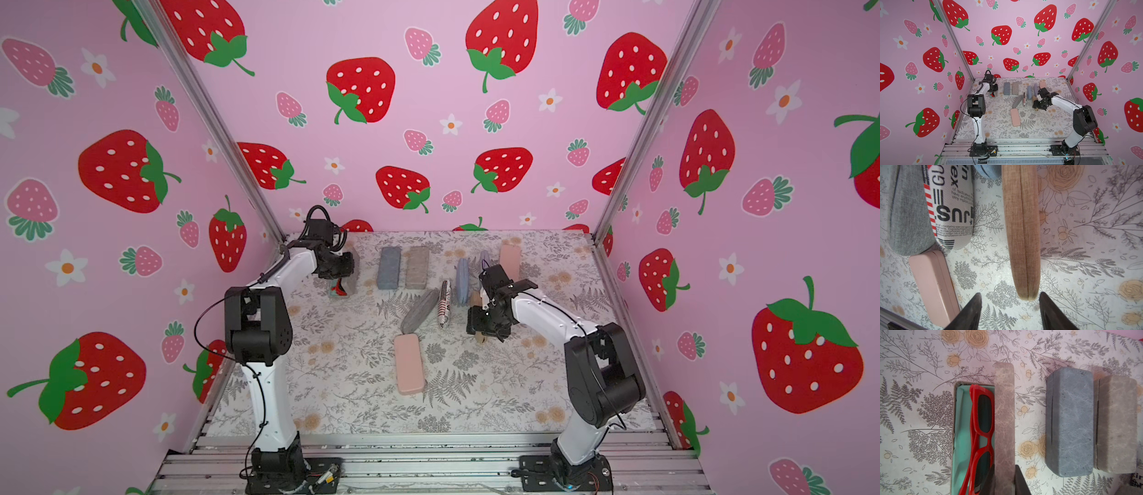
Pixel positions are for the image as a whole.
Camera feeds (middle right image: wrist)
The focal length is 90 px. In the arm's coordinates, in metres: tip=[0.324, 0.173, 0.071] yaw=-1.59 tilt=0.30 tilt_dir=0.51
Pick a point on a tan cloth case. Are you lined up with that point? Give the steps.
Tan cloth case: at (1022, 229)
Going straight down, the gripper lands at: (1016, 271)
Gap right in the image ≈ 0.011 m
Gap up in the image ≈ 0.066 m
Image right, in the arm's axes = (cos(yaw), sin(yaw)) = (cos(-1.59), sin(-1.59)) = (-0.019, -1.000)
Image up, in the arm's axes = (-sin(yaw), cos(yaw)) = (1.000, -0.019)
Move = gap right · image right + gap up · image up = 0.011 · (-0.019, -1.000) + 0.066 · (1.000, -0.019) = (0.066, -0.012) m
Target = tip + move = (0.324, 0.173) + (0.066, -0.012) = (0.390, 0.161) m
Length of the move = √(0.066² + (-0.012)²) = 0.067 m
Lined up (within 0.02 m)? 0.067 ≥ 0.02, so no
